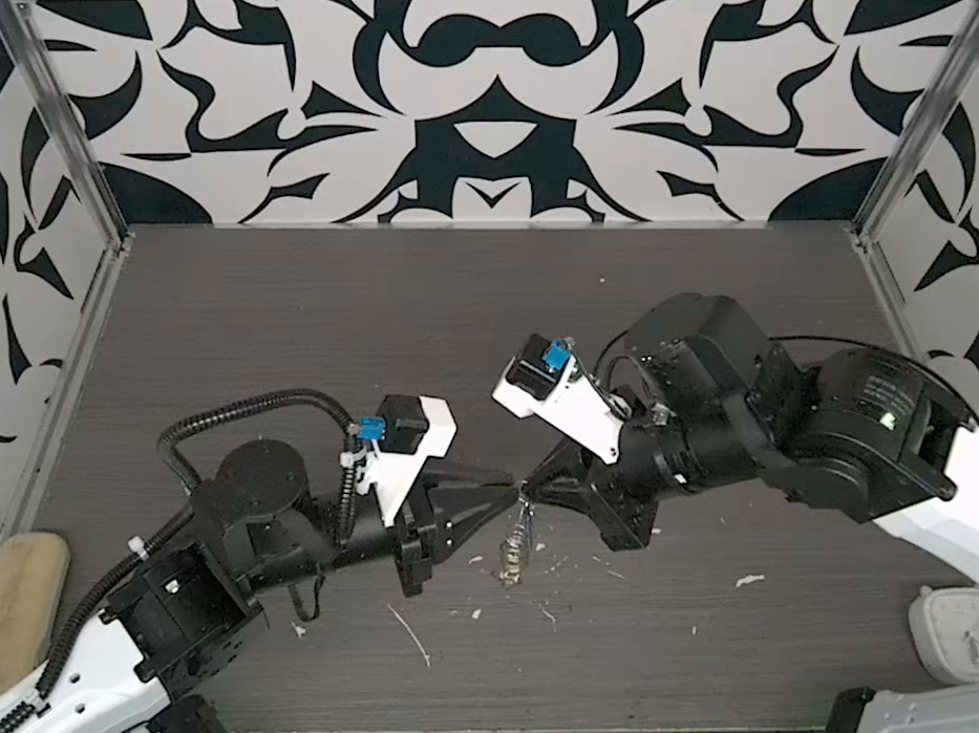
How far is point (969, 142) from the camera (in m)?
1.043
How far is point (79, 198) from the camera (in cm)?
119.4
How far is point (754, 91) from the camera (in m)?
1.104
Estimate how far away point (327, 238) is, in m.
1.258
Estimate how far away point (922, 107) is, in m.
1.094
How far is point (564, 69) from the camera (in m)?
1.057
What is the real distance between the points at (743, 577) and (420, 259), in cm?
63.8
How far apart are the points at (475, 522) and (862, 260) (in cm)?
90.7
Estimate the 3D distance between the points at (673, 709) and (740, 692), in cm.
7.2
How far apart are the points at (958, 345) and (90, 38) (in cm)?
121.6
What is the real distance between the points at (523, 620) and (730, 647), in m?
0.218
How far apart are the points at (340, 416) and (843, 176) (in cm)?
97.8
